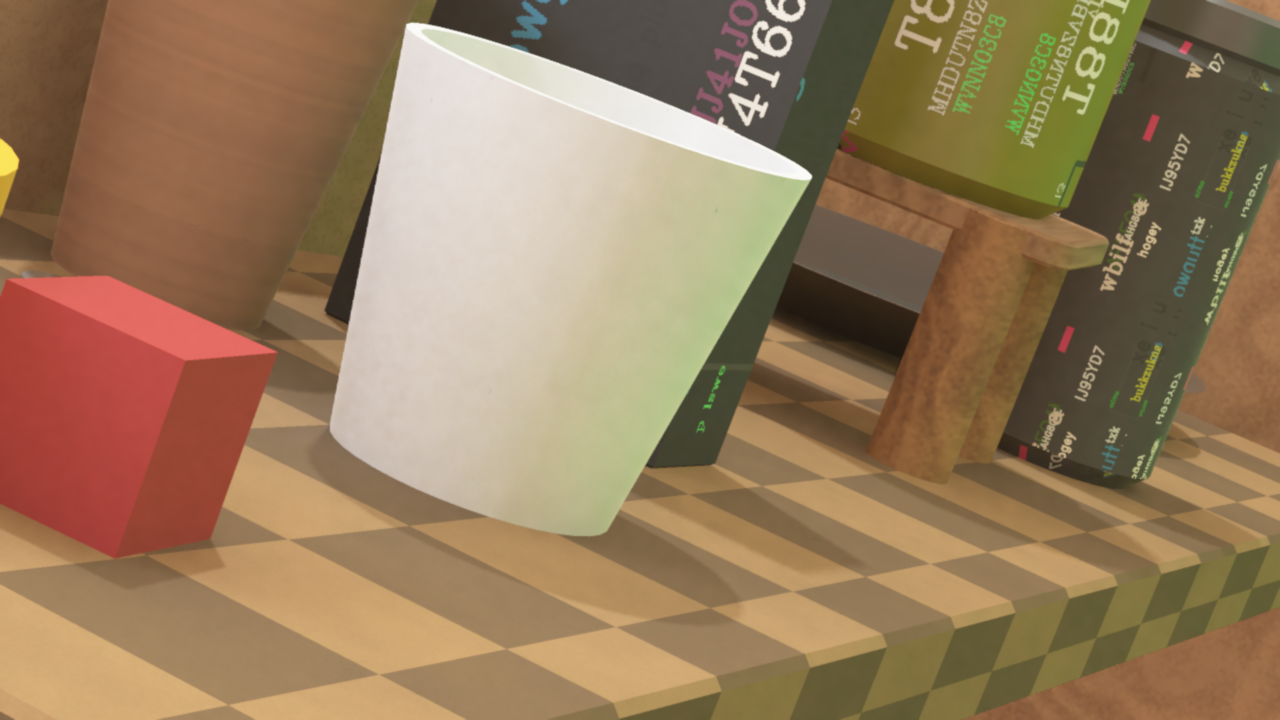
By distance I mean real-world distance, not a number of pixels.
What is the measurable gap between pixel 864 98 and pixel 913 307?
1.135 feet

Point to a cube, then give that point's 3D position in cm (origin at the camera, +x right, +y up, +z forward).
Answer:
(120, 412), at (-8.1, -0.8, 50.1)

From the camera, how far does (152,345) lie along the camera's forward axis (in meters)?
0.499

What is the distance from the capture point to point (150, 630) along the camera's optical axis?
18.65 inches

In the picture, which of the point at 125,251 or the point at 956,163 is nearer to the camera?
the point at 125,251

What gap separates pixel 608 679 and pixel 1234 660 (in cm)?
74.2

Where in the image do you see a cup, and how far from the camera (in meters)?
[542,279], 0.609 meters

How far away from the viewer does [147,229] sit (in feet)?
2.277

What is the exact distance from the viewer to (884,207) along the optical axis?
1.298 m

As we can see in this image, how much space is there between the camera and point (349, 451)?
0.636m

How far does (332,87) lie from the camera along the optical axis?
2.279 ft

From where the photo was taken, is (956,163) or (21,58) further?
(956,163)

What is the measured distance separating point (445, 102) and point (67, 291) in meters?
0.119

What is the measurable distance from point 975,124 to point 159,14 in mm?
251

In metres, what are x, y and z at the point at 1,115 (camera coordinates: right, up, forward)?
(-0.147, 0.056, 0.735)

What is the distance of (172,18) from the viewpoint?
0.684m

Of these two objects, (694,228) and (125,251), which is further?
(125,251)

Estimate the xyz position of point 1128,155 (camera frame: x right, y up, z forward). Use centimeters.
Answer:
(14.3, 6.0, 93.5)

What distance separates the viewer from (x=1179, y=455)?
3.594ft
